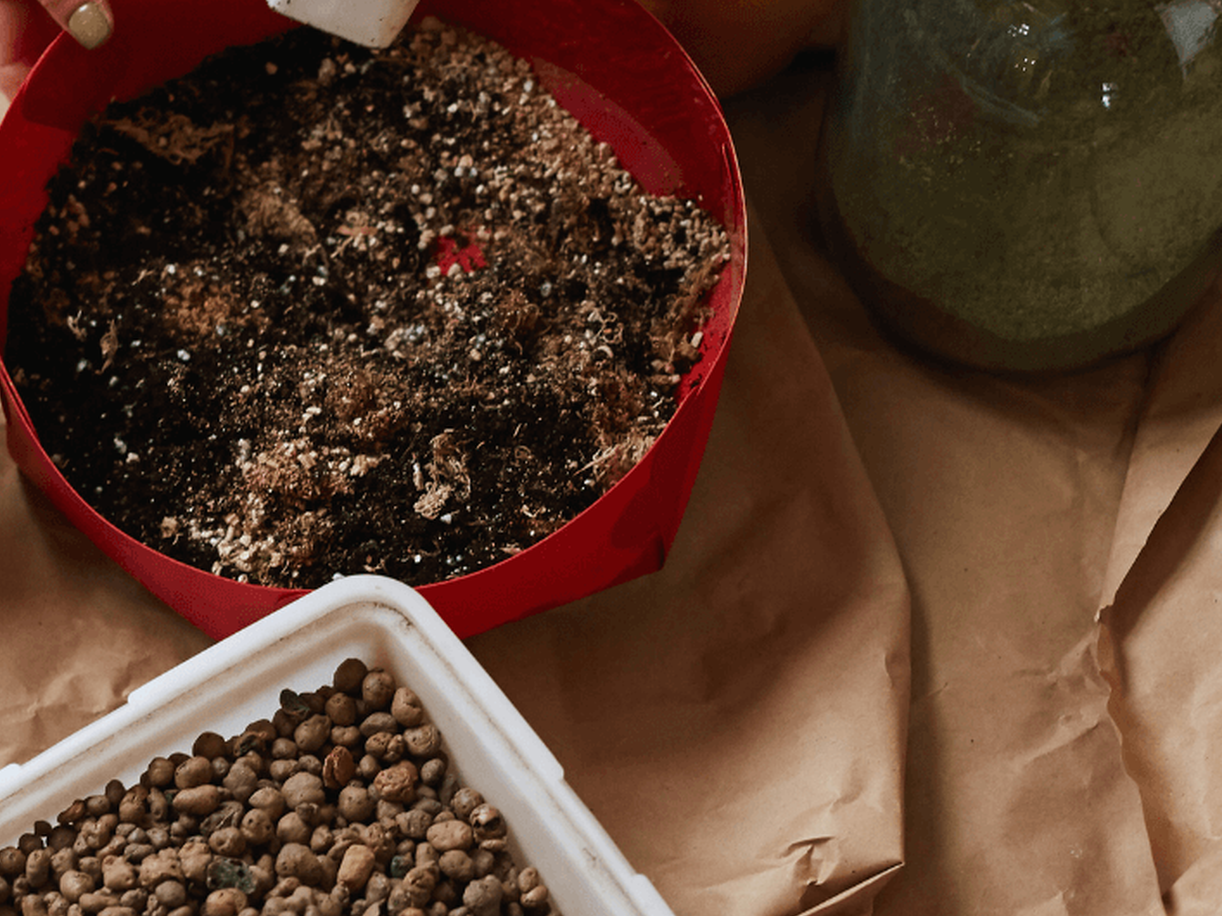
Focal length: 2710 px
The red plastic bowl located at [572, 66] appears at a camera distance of 90 centimetres.
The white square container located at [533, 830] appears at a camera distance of 78 centimetres.
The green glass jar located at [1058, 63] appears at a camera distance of 81 centimetres.
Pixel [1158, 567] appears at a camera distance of 87 centimetres.
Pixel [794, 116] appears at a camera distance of 95 centimetres.
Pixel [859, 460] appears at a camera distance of 89 centimetres.
